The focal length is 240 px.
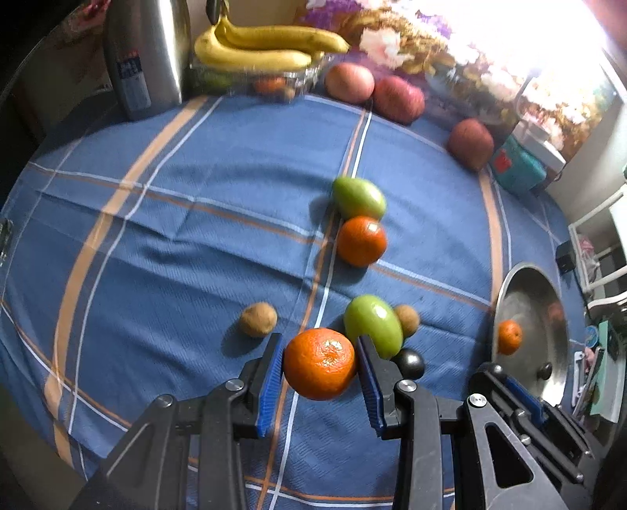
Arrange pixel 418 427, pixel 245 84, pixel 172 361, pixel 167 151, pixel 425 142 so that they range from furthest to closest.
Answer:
1. pixel 425 142
2. pixel 245 84
3. pixel 167 151
4. pixel 172 361
5. pixel 418 427

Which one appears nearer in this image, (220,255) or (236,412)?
(236,412)

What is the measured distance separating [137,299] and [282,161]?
0.185 metres

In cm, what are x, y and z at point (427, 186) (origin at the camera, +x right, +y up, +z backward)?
(13.0, 10.5, -24.9)

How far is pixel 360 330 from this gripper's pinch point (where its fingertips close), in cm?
3.8

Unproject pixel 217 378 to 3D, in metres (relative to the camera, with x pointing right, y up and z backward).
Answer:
(-0.072, -0.074, -0.151)

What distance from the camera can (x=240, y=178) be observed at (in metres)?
0.206

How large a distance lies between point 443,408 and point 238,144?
275 millimetres

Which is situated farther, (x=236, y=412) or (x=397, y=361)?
(x=397, y=361)

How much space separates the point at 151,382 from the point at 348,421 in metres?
0.155

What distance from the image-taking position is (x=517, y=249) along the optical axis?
256 mm

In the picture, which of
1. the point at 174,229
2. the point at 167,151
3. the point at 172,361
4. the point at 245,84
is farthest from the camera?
the point at 245,84

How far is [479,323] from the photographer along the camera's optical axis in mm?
207

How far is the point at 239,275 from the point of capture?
0.584 feet

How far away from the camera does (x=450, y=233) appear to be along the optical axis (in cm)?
23.2

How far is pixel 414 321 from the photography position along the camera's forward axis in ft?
0.571

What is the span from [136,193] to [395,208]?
0.265m

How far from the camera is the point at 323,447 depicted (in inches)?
5.83

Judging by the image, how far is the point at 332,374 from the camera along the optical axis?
0.099m

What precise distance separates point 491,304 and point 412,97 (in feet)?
0.949

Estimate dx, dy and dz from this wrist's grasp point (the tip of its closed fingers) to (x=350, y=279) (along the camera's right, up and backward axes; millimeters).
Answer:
(27, 32, -64)

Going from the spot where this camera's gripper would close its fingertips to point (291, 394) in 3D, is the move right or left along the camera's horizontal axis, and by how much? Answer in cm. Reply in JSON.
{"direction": "left", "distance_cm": 1.9}

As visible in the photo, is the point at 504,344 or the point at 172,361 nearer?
the point at 172,361

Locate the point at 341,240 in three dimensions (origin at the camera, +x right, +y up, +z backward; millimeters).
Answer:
(19, 27, -182)

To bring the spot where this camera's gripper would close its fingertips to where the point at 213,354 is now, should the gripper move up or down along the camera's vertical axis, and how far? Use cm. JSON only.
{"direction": "down", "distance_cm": 2.2}

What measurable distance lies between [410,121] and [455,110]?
11.3cm

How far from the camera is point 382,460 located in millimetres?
150
